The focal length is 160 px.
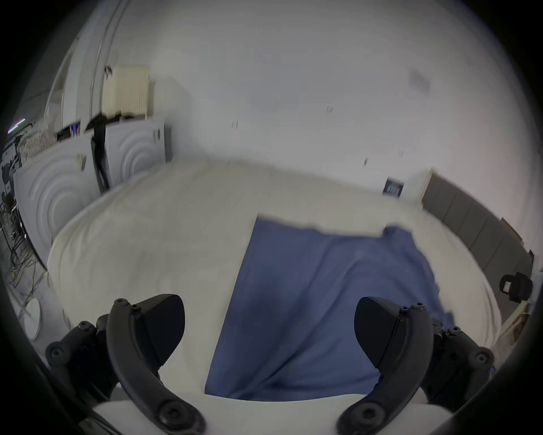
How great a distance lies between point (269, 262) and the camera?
0.370 meters

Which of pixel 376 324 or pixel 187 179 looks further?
pixel 187 179

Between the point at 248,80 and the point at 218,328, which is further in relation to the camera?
the point at 248,80

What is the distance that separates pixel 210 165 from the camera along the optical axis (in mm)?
920

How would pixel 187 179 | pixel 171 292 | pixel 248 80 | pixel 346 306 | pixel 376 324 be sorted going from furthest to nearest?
pixel 248 80 > pixel 187 179 > pixel 346 306 > pixel 171 292 > pixel 376 324

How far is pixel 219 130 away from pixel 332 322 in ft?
4.264

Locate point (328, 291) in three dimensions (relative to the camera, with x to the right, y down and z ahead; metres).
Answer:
(0.124, 0.162, 0.318)

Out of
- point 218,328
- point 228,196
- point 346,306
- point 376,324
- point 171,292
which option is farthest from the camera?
point 228,196

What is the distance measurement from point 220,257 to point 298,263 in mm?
188

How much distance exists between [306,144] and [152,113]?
1.461m

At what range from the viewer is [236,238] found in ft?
1.387

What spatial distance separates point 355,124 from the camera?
877mm

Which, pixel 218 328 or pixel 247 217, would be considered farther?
pixel 247 217

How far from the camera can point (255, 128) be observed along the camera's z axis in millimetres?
1025

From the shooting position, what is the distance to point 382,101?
735mm

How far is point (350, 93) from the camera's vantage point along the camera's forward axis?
76.9 centimetres

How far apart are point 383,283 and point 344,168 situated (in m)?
0.918

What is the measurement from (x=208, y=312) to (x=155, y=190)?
0.598 m

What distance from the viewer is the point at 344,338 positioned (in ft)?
0.753

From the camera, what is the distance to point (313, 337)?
23.2cm

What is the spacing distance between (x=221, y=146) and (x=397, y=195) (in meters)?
1.459

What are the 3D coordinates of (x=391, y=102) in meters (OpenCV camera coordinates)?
(0.832, -0.809, 0.713)

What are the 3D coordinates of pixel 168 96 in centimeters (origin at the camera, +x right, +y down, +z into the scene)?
(-89.5, -105.6, 94.3)
